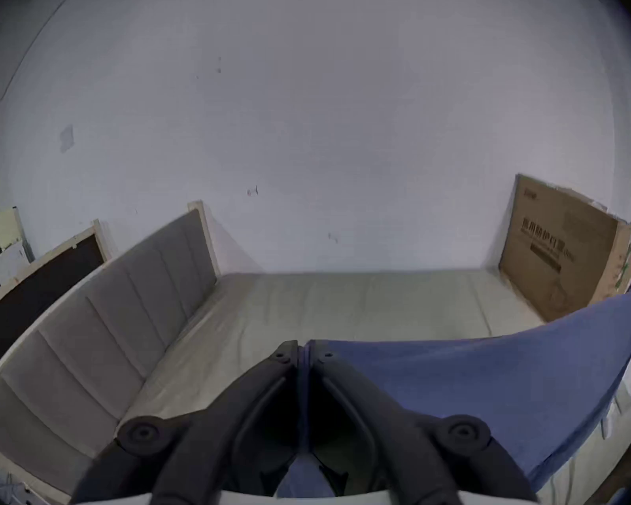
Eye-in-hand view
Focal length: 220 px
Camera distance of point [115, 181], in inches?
34.8 inches
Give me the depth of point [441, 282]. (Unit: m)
0.896 metres
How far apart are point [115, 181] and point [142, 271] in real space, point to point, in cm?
81.3 centimetres
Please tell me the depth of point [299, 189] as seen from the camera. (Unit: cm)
88.8 centimetres
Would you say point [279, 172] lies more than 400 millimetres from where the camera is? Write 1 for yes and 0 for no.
1
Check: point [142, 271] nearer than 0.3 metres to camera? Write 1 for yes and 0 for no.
0
